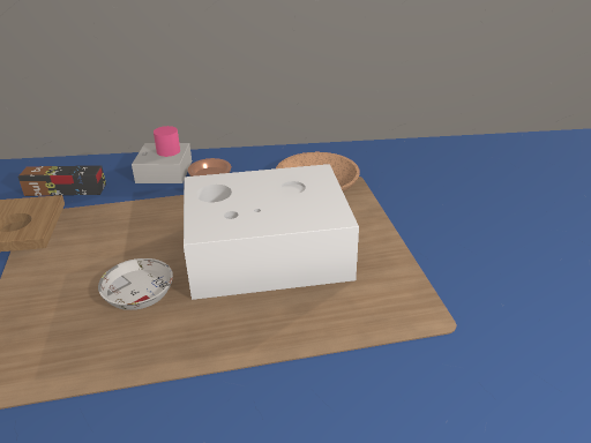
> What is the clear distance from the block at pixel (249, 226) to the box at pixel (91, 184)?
16.1 cm.
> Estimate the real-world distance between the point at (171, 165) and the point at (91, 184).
10.9 cm.
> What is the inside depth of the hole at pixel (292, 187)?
0.4 cm.
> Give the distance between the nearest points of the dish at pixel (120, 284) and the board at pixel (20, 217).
11.1 cm.
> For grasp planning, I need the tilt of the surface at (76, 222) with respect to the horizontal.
0°.
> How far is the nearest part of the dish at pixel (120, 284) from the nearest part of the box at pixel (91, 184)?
18.8 cm.
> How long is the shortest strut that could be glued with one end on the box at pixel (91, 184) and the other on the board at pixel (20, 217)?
2.5 cm.
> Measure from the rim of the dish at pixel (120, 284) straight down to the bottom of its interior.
1.1 cm.
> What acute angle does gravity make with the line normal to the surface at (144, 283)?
0°.
